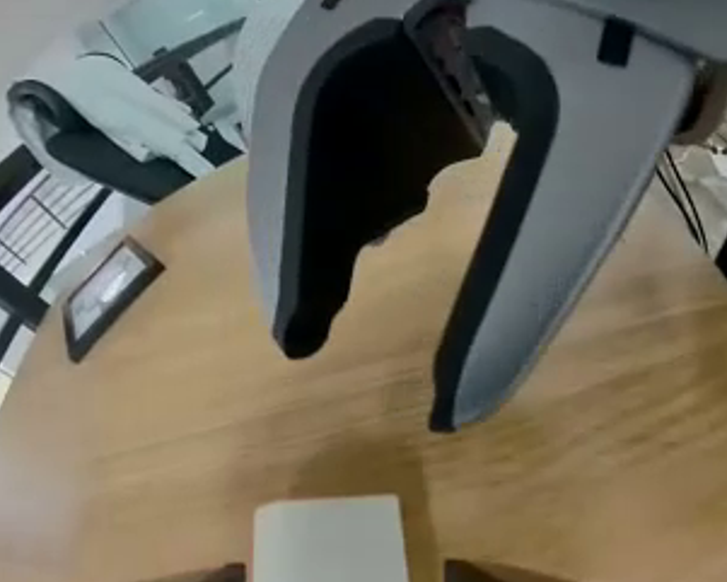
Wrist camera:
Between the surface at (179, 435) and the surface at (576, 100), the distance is 26.9 centimetres.
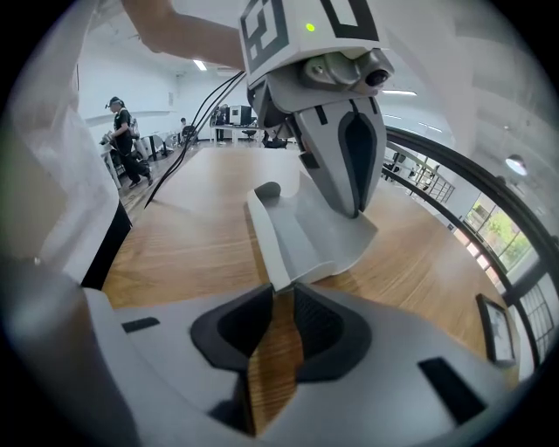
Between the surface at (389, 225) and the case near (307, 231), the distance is 19.5 centimetres.
